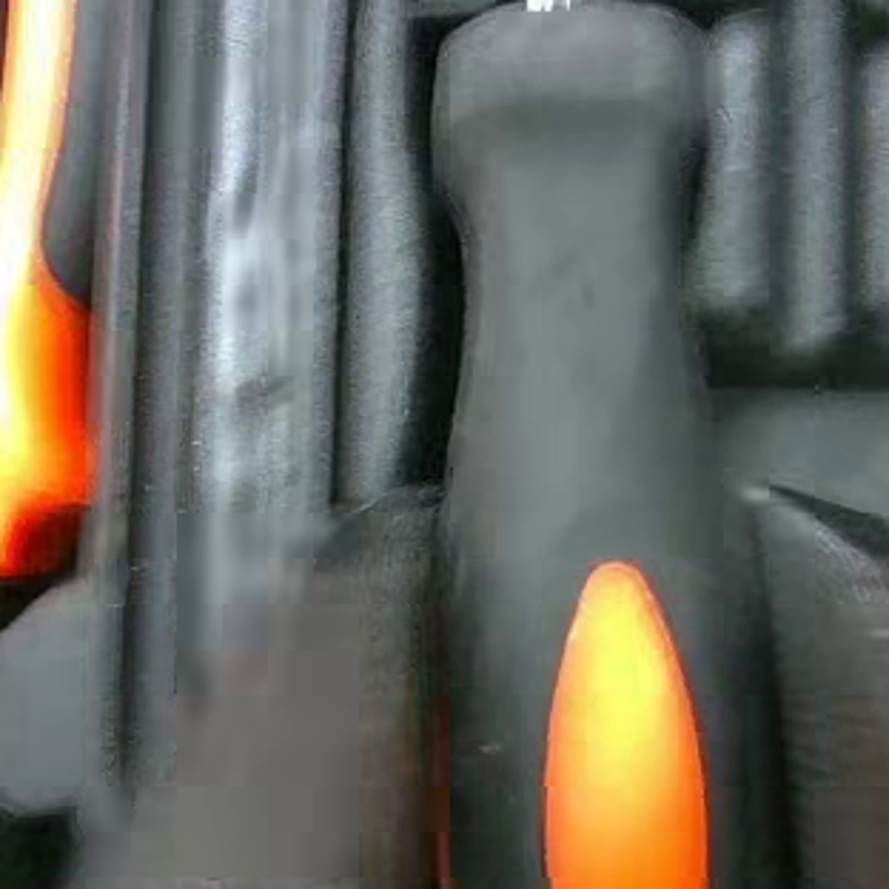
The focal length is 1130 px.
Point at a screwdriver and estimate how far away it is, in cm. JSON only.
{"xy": [608, 816], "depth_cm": 7.2}
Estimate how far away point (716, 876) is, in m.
0.07
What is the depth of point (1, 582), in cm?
11.1
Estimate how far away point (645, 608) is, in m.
0.08
